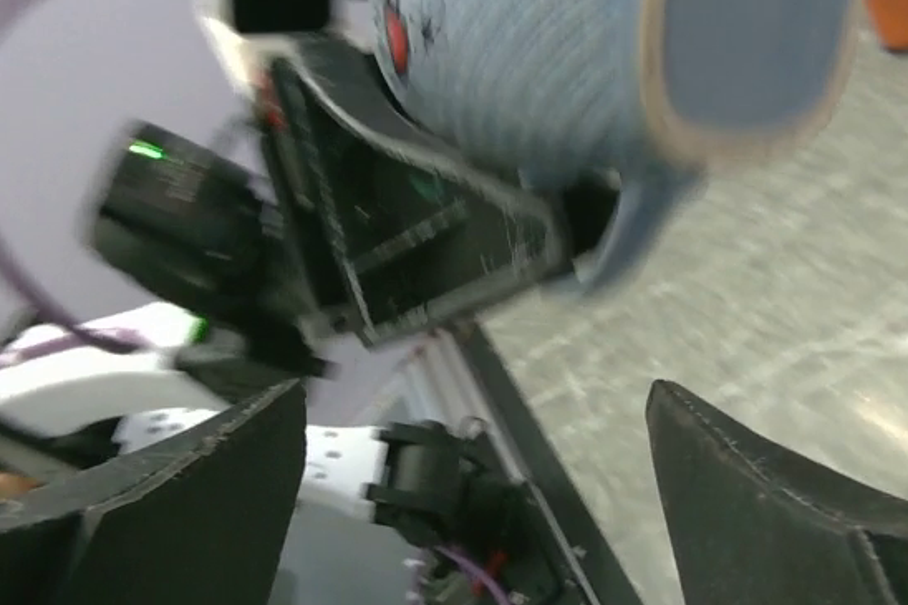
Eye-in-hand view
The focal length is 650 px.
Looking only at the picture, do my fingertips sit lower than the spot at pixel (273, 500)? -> No.
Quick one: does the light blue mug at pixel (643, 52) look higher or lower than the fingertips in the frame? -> Higher.
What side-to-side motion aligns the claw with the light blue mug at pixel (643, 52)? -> 1.0 inches to the right.
